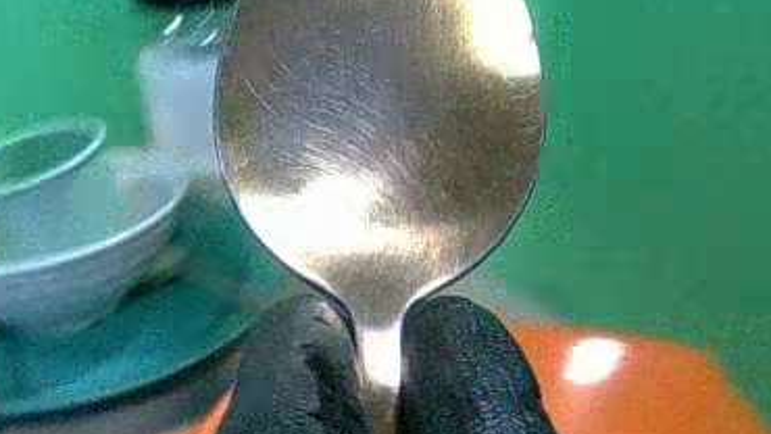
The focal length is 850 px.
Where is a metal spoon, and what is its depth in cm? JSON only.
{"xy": [378, 92], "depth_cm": 11.4}
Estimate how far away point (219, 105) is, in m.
0.116
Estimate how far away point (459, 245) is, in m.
0.112
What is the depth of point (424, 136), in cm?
11.3
